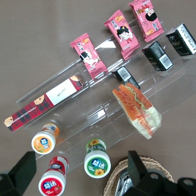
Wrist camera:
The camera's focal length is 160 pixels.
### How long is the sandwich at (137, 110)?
12.5 centimetres

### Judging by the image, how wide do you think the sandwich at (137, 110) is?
5.0 centimetres

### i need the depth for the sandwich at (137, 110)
29.4 centimetres

